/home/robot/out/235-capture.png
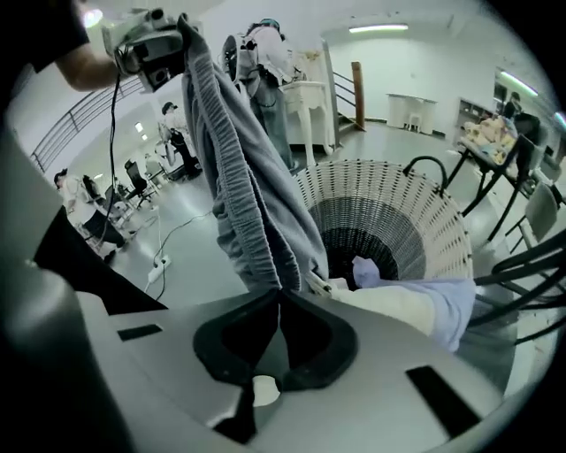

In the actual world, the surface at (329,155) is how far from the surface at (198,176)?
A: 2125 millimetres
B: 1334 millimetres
A: 2125 millimetres
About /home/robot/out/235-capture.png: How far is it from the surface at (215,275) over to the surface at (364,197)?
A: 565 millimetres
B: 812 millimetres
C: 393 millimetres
B: 812 millimetres
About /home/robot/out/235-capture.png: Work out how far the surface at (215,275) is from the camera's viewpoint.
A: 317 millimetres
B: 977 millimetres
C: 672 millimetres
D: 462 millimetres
C: 672 millimetres
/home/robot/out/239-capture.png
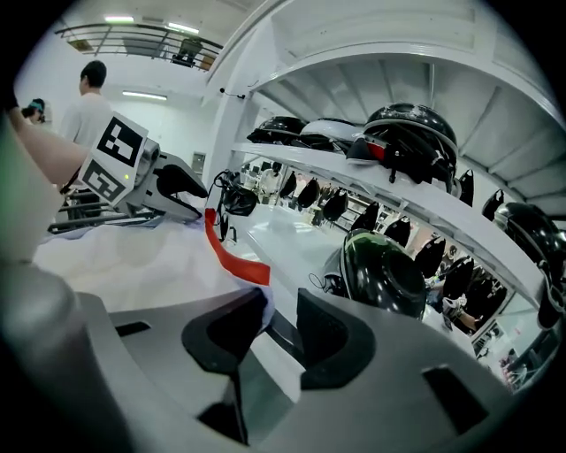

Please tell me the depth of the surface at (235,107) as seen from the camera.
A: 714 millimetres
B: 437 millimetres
A: 714 millimetres
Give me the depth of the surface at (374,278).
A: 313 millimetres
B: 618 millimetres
A: 313 millimetres
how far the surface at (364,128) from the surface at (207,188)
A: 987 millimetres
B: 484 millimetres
A: 987 millimetres
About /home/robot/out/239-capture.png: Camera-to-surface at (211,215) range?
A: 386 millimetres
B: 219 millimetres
B: 219 millimetres
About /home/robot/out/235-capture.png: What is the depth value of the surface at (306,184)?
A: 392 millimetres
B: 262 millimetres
A: 392 millimetres
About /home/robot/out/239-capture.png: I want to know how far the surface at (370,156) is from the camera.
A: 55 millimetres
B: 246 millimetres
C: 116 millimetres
B: 246 millimetres
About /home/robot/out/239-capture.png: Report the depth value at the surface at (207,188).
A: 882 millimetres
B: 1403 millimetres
A: 882 millimetres
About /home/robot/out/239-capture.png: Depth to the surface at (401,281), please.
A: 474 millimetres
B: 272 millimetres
B: 272 millimetres
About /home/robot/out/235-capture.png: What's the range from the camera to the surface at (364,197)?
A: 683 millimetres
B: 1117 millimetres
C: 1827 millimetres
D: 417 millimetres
D: 417 millimetres
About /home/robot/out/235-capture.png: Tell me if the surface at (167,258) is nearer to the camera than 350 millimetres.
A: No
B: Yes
A: No
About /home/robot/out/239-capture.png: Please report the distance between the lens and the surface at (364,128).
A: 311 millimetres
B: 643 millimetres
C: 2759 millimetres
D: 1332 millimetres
A: 311 millimetres
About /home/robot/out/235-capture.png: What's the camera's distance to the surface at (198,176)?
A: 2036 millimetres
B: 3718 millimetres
A: 2036 millimetres
